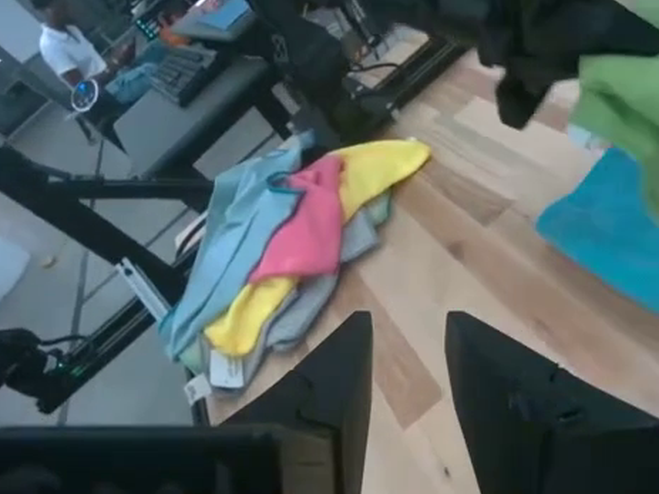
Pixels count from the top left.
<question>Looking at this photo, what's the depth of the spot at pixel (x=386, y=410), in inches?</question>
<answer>15.7 in.</answer>
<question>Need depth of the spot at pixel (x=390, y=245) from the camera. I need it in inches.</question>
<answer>20.4 in.</answer>
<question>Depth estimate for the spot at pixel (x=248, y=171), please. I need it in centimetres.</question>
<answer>66.0 cm.</answer>
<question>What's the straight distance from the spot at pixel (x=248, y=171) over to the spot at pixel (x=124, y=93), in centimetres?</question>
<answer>121.5 cm.</answer>
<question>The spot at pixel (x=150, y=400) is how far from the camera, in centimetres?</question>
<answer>190.0 cm.</answer>
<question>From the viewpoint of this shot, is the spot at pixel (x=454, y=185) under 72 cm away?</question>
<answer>Yes.</answer>
